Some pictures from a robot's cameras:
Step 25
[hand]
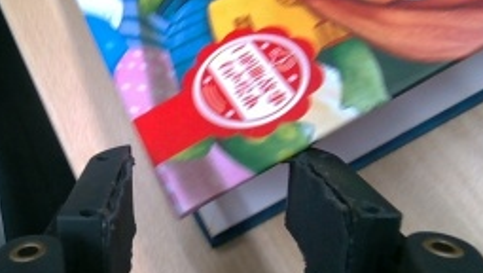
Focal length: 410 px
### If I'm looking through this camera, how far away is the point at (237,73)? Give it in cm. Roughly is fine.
~10 centimeters

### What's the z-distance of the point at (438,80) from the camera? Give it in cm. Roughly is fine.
~15 centimeters

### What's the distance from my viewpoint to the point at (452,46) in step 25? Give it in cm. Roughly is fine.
~12 centimeters

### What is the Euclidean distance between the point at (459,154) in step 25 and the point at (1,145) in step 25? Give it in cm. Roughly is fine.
~21 centimeters

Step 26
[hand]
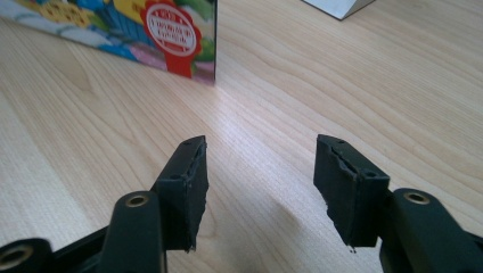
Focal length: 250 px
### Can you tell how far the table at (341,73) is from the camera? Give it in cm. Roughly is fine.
~18 centimeters

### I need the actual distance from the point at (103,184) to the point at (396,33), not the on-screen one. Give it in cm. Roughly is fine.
~26 centimeters

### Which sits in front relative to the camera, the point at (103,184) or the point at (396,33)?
The point at (103,184)

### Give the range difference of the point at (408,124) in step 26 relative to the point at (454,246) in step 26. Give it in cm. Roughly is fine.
~11 centimeters

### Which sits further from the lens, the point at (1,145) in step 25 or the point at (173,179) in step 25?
The point at (1,145) in step 25

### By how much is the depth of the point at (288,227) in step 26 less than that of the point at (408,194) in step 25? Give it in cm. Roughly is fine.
2 centimeters

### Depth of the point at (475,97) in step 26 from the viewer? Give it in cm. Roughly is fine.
~18 centimeters

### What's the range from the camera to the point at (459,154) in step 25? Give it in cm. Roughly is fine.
~14 centimeters

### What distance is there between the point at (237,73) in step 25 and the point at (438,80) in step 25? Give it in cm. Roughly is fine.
~8 centimeters

